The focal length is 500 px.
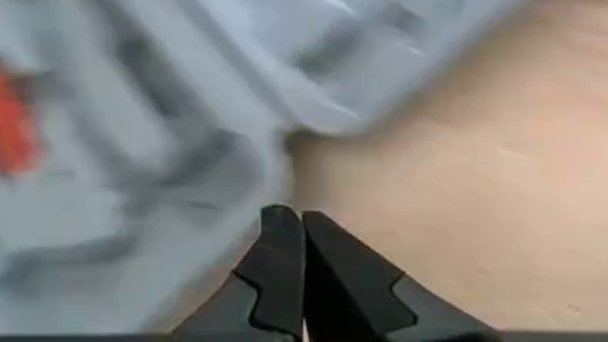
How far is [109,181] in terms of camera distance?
160mm

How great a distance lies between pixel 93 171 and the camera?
0.162m

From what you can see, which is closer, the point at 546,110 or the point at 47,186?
the point at 546,110

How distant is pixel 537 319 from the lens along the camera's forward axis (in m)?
0.137

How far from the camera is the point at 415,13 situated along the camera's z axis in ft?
0.492

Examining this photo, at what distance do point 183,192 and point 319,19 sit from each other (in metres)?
0.068

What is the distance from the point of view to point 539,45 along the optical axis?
0.142m

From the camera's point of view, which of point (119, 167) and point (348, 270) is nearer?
point (348, 270)

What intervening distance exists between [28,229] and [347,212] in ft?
0.365

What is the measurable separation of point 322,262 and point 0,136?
0.152 metres

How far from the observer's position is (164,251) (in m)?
0.155

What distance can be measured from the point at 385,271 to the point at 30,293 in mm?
143

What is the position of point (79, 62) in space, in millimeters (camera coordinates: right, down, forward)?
(-78, -38, 167)

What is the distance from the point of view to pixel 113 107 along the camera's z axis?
0.162 metres

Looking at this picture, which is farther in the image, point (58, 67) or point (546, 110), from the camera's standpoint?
point (58, 67)

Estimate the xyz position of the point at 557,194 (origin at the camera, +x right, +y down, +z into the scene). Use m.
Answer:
(0.066, 0.006, 0.138)

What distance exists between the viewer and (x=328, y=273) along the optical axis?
3.10 inches

